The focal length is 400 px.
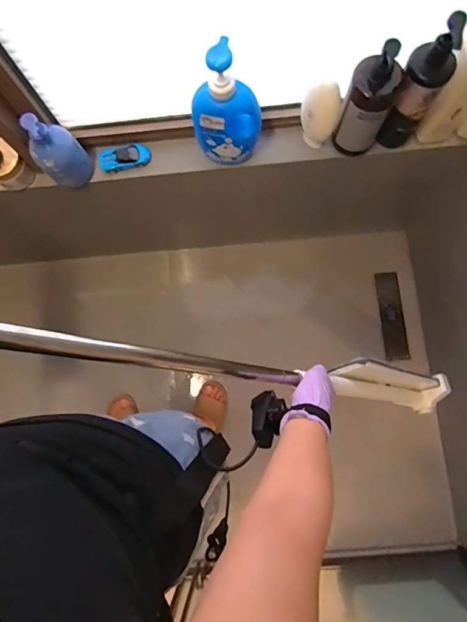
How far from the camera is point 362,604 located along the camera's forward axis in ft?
3.44

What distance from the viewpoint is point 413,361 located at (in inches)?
52.23

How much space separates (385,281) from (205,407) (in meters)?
0.77

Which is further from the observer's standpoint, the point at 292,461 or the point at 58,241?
the point at 58,241

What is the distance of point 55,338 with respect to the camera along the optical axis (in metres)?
0.35

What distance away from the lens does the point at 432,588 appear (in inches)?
39.74

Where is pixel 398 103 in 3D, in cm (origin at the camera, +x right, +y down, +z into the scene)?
(31.1, -39.2, 75.3)

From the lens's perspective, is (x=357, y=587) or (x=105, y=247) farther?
(x=105, y=247)

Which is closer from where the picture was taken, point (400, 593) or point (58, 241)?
point (400, 593)

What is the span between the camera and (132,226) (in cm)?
119.6

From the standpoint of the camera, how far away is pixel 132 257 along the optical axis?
1.81m

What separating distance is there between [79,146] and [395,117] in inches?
25.99

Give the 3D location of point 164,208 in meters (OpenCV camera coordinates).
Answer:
(-0.198, -0.295, 1.142)

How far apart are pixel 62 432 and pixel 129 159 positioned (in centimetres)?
69.4

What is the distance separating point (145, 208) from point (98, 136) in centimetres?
26.2

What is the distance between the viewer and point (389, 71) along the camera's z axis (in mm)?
667

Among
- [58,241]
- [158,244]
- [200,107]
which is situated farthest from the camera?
[158,244]

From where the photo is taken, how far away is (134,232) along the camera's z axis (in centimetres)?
123.2

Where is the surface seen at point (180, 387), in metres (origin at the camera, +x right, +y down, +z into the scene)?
(-0.175, 0.252, 1.309)

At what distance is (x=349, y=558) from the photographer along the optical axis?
47.15 inches

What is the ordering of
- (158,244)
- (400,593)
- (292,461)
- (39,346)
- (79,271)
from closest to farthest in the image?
(39,346)
(292,461)
(400,593)
(158,244)
(79,271)

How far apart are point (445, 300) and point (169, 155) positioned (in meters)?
1.02

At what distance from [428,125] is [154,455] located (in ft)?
2.77
